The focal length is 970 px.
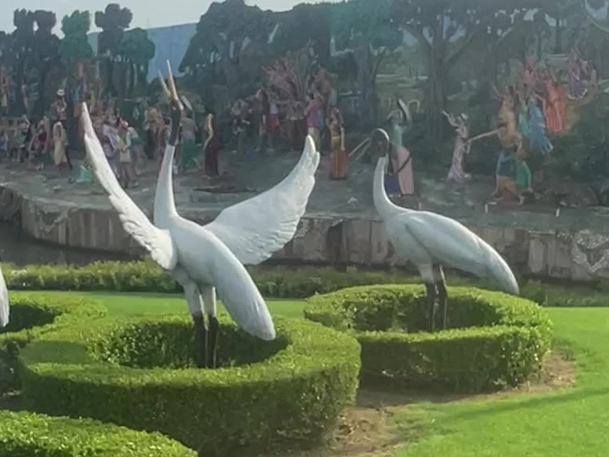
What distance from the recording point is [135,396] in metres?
5.97

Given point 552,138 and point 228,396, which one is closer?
point 228,396

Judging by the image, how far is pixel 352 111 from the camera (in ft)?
81.7

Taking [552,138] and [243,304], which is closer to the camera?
[243,304]

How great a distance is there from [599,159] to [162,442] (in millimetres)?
16789

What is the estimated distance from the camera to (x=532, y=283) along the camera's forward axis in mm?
15439

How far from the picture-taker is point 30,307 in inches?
361

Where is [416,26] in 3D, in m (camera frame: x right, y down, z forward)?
(2.68, -4.82, 23.28)

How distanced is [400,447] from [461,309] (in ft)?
11.2

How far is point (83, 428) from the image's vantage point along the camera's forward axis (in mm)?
4826

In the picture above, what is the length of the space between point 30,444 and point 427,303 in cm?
525

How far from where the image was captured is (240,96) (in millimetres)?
27392

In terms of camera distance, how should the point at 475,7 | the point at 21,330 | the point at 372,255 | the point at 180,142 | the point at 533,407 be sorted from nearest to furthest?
the point at 533,407 → the point at 21,330 → the point at 372,255 → the point at 475,7 → the point at 180,142

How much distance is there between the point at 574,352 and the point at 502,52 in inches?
554

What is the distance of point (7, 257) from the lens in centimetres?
2134

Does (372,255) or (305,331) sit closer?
(305,331)

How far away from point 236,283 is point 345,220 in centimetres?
1253

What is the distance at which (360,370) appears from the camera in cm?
770

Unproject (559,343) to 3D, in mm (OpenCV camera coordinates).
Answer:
(2431, 1099, 9288)

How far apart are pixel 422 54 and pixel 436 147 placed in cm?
245

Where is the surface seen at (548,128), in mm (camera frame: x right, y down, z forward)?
(5152, -2106, 20578)

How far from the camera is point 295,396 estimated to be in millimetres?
6237

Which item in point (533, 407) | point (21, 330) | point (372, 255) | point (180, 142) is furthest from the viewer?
point (180, 142)
